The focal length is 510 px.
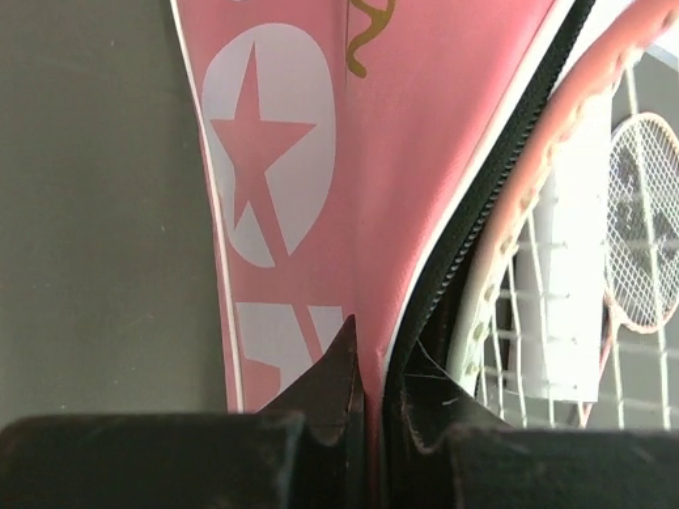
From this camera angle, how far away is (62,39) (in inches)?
9.67

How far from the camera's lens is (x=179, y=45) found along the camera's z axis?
274mm

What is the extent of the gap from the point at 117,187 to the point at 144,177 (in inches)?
0.55

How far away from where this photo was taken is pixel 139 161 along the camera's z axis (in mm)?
260

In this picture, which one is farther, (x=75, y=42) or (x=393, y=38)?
(x=75, y=42)

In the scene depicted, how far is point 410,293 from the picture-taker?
89 mm

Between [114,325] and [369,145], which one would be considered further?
[114,325]

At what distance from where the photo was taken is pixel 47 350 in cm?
23.5

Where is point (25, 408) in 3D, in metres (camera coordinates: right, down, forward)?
(-0.136, 0.067, 0.229)

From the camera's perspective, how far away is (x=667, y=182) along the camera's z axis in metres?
0.545

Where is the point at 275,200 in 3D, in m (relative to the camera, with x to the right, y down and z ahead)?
(-0.023, -0.019, 0.189)

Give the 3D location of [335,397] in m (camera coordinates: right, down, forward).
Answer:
(-0.001, 0.024, 0.087)

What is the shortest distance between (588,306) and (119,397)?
1.015 ft

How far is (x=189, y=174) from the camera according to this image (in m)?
0.273

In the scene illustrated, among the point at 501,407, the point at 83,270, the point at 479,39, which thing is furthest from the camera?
the point at 501,407

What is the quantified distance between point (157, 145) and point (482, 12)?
21.6cm

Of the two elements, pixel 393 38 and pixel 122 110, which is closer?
pixel 393 38

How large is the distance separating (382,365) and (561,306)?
0.296 m

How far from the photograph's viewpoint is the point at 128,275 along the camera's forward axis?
25.5cm

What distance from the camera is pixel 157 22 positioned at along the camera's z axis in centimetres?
26.9

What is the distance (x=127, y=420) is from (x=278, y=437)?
1.0 cm

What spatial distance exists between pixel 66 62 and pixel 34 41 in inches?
0.55

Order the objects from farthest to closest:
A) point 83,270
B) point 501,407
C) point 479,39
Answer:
point 501,407, point 83,270, point 479,39
